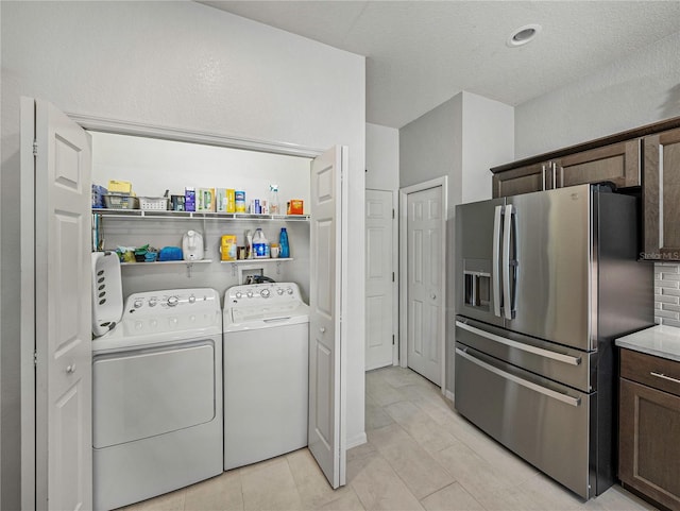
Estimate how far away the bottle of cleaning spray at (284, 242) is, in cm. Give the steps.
Edge pixels: (283, 227), (284, 258)
Actual span ≈ 29.1 cm
Span in the image = √((284 − 283)² + (258 − 227)²) = 31 px
Focal length ≈ 290 px
Depth = focal length × actual span ÷ span in the image = 290 × 29.1 ÷ 31 = 272.2 cm
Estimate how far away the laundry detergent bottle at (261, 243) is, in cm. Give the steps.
Edge pixels: (259, 227), (261, 258)
Actual span ≈ 27.9 cm
Span in the image = √((261 − 259)² + (258 − 227)²) = 31 px
Depth = focal length × actual span ÷ span in the image = 290 × 27.9 ÷ 31 = 261.0 cm
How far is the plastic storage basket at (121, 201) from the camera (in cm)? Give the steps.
Edge pixels: (104, 200), (139, 201)
Actual span ≈ 25.0 cm
Span in the image = √((139 − 104)² + (201 − 200)²) = 35 px
Depth = focal length × actual span ÷ span in the image = 290 × 25.0 ÷ 35 = 207.1 cm
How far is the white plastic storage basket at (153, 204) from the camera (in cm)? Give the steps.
Edge pixels: (138, 203), (168, 204)
Actual span ≈ 21.9 cm
Span in the image = √((168 − 138)² + (204 − 203)²) = 30 px
Depth = focal length × actual span ÷ span in the image = 290 × 21.9 ÷ 30 = 211.7 cm
